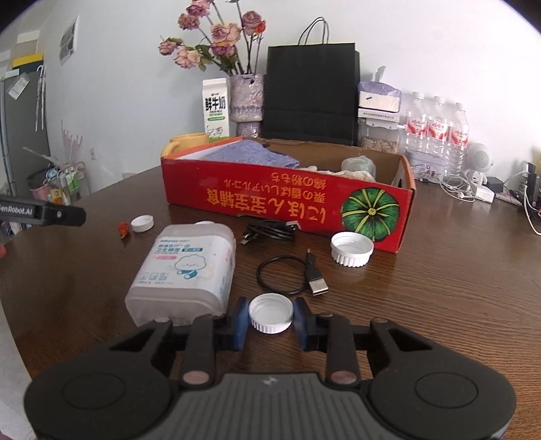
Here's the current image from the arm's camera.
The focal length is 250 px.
### In the actual world, the white cap located at (270, 312) is how far from point (357, 345)? Reply in plain English.
The distance from the white cap located at (270, 312) to point (357, 345) is 0.07 m.

### What is the distance between the camera and the cotton-swab tub located at (184, 270)? Reply in plain English.
The picture puts the cotton-swab tub located at (184, 270) at a depth of 0.15 m.

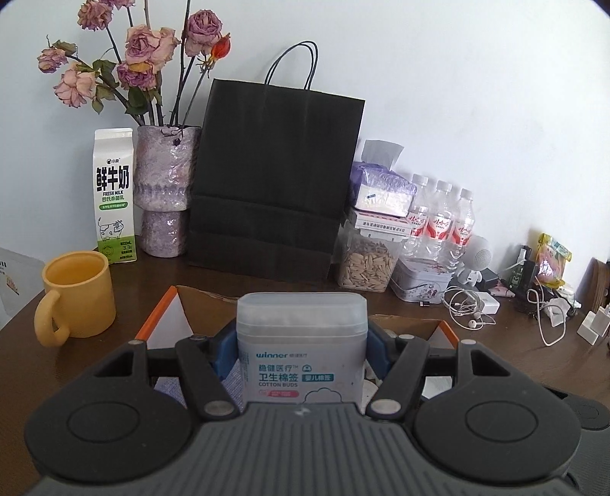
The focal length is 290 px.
### In the actual world, the dark brown wooden table located at (533, 359) is how far from point (472, 218)? Reply in plain English.
The distance from the dark brown wooden table located at (533, 359) to point (472, 218) is 0.33 m.

### What is the distance between the camera and the dark brown wooden table located at (533, 359)? Reply in plain English.
The picture puts the dark brown wooden table located at (533, 359) at a depth of 0.37 m.

